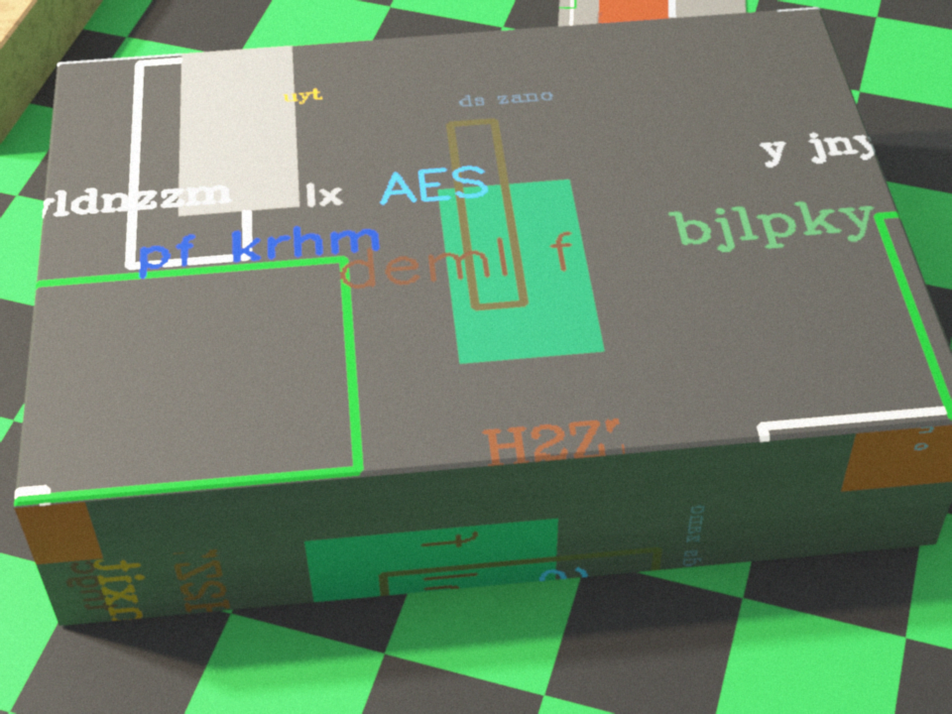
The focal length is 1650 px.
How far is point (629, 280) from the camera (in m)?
0.351
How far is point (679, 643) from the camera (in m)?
0.343
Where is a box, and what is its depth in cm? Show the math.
Position in the image: (470, 318)
Edge pixels: (30, 347), (918, 264)
Apparent span = sqrt((918 - 30)^2 + (347 - 264)^2) = 892 px
Physical span ≈ 18.7 cm
Distance = focal length * physical span / apparent span = 1650 * 18.7 / 892 = 34.6 cm
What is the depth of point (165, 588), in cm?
34.0
